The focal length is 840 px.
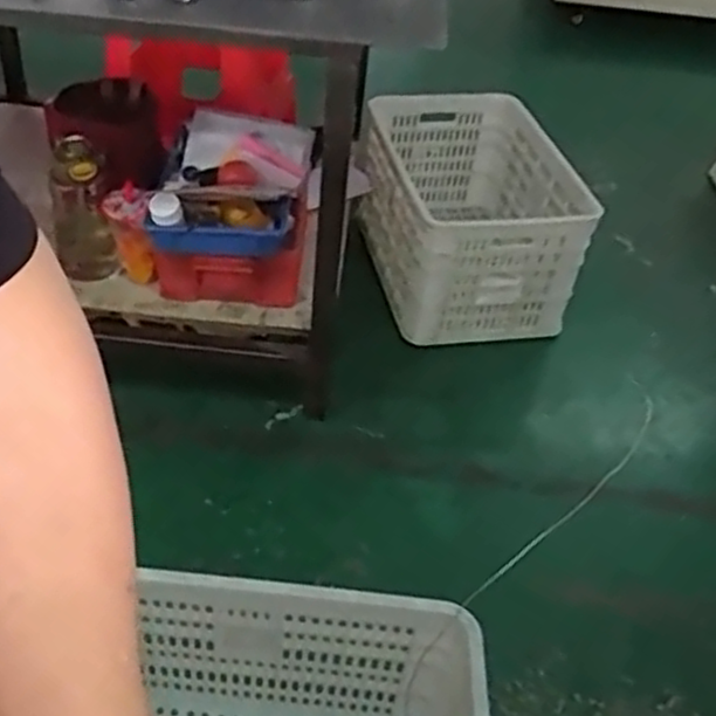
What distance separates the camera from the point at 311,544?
1.368 meters

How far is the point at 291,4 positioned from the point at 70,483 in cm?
95.9

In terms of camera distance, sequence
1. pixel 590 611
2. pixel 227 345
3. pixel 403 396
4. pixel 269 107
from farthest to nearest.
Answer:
pixel 269 107 > pixel 403 396 > pixel 227 345 > pixel 590 611

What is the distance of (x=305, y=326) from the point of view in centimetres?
145.0

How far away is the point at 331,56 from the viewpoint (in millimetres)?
1130

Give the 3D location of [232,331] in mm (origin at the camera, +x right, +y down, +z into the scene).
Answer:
(-224, -47, 1480)

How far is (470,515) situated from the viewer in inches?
57.20

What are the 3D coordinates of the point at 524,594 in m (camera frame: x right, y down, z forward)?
(0.262, 0.375, 1.355)

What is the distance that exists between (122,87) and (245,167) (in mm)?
353

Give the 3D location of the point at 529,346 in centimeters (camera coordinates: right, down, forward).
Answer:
(33.9, -2.2, 170.6)

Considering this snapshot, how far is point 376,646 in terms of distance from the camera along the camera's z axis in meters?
1.023

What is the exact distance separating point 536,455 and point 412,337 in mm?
336

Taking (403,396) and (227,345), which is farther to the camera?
(403,396)

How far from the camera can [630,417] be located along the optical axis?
1.615m

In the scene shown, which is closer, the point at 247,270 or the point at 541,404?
the point at 247,270

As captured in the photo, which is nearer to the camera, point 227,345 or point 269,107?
point 227,345

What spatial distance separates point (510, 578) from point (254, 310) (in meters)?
0.621

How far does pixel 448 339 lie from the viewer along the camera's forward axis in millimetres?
1729

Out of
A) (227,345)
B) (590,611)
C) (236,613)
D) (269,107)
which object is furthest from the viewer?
(269,107)

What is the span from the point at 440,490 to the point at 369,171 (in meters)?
0.702

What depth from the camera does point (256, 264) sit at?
1.397m

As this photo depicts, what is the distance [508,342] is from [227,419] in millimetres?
606

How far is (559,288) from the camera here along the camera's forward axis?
1.777 metres
